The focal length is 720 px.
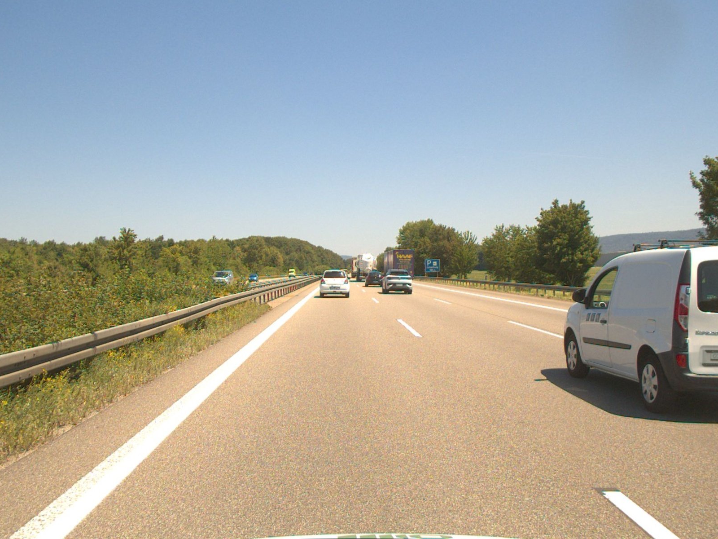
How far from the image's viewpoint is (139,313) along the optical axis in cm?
1291

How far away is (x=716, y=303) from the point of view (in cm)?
699

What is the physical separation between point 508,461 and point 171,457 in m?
2.77

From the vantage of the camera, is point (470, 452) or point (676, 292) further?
point (676, 292)

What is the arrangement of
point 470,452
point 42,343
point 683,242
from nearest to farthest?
point 470,452, point 42,343, point 683,242

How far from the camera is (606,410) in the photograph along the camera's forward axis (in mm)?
8162

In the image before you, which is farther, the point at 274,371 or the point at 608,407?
the point at 274,371

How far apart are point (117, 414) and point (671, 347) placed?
5.95 metres

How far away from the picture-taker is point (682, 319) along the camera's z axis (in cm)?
750

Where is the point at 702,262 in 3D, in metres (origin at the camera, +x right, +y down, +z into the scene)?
(3.51, -0.06, 7.43)

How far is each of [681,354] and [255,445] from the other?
4449mm

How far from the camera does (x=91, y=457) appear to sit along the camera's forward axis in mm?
5959

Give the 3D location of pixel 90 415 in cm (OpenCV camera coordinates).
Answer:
(-279, 145, 754)

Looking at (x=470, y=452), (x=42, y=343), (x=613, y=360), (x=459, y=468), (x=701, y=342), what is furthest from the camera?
(x=613, y=360)

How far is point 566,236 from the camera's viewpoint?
2329 inches

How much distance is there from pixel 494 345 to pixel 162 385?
784 centimetres

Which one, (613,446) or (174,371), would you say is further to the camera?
(174,371)

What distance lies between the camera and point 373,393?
9.07m

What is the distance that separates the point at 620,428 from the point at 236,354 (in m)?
7.83

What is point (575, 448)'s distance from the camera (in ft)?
21.0

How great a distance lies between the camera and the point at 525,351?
14.2 metres

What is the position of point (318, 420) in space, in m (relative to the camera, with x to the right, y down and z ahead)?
(-0.41, 1.49, 7.48)

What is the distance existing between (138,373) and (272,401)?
244cm
